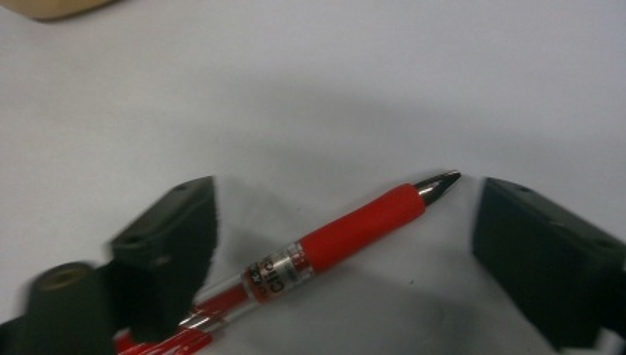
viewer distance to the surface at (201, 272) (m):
0.08
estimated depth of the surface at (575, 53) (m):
0.12
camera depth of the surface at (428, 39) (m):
0.13
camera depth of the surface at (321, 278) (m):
0.10
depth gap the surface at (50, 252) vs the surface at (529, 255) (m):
0.04
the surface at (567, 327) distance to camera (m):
0.06
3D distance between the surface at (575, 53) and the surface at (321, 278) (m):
0.12
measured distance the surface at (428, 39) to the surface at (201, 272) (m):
0.12
